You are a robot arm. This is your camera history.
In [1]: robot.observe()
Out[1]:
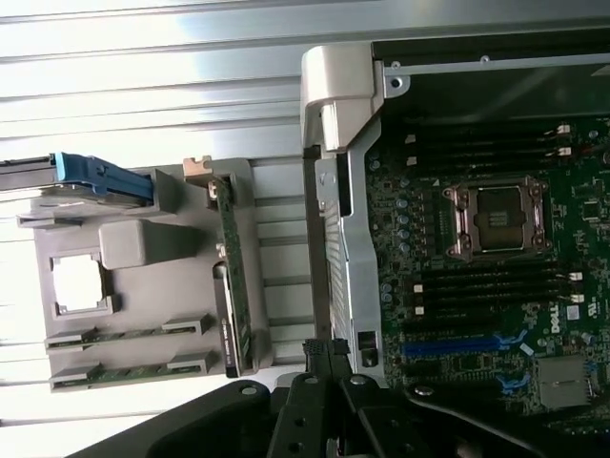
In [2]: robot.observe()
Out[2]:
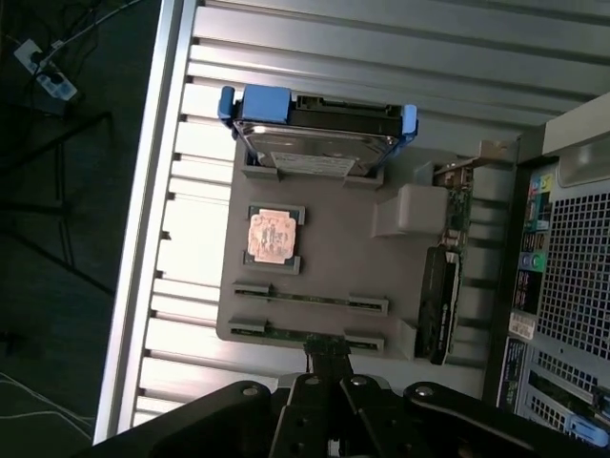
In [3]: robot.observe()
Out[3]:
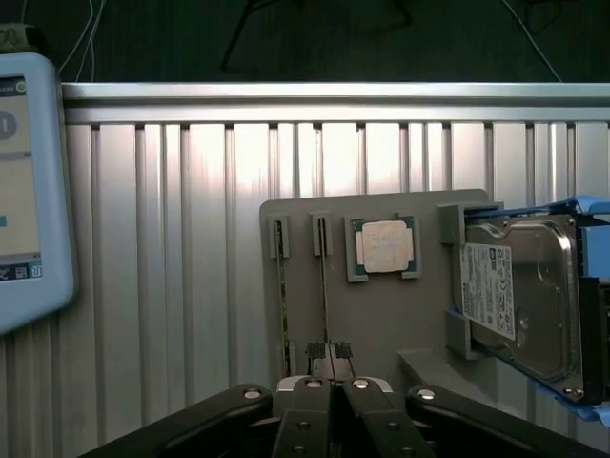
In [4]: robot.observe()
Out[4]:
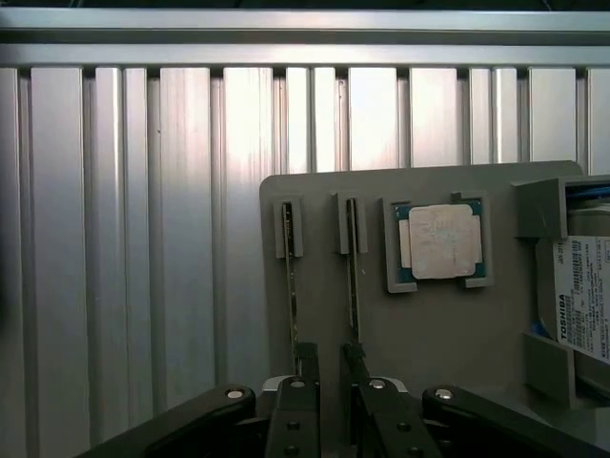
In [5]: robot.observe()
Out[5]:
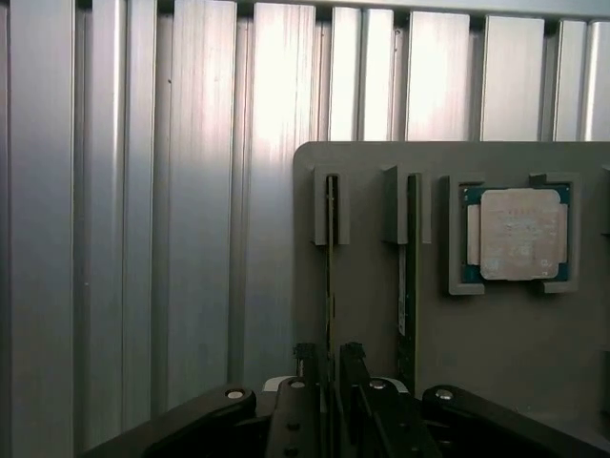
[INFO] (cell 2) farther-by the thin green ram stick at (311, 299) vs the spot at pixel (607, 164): 10 cm
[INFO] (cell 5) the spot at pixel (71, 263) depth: 19 cm
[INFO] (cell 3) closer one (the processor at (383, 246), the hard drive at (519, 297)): the hard drive
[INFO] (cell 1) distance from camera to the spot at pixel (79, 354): 36 cm
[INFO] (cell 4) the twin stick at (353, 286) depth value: 21 cm
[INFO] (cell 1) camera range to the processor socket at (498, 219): 35 cm
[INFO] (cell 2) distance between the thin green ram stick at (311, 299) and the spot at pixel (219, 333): 10 cm
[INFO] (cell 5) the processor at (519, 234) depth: 18 cm
